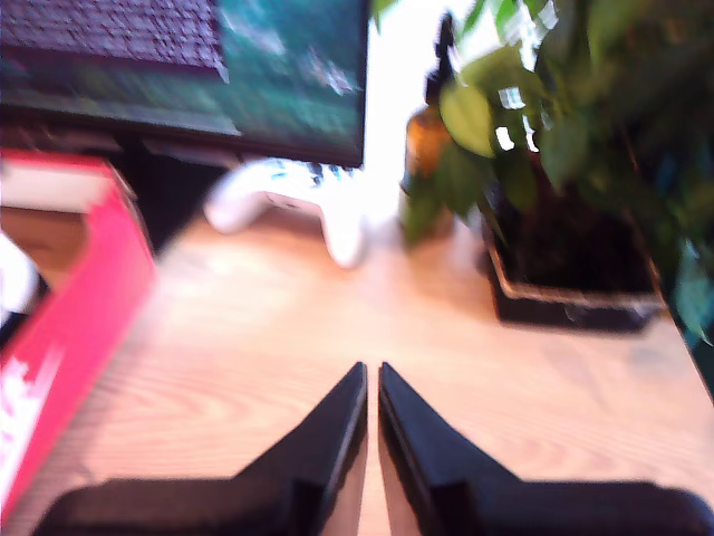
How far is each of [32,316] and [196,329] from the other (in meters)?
0.119

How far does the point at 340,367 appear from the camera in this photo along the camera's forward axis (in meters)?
0.390

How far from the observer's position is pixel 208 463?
328 mm

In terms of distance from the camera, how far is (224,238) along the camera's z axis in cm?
50.7

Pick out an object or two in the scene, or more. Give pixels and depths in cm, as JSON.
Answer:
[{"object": "red shoebox", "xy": [67, 302], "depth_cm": 32.1}]

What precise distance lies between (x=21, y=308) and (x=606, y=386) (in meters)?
0.408

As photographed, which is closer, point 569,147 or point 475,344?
point 569,147

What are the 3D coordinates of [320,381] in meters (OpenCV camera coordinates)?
(-0.032, 0.085, 0.380)

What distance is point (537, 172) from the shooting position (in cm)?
43.5

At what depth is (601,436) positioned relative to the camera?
1.157 feet

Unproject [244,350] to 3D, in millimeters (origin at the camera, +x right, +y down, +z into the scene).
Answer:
(-93, 65, 400)

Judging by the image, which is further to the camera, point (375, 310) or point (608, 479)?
point (375, 310)

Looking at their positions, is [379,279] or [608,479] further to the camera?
[379,279]

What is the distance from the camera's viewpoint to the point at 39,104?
409 mm

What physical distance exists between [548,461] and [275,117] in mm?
311

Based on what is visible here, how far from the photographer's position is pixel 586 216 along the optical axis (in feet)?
1.481

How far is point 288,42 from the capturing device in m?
0.350
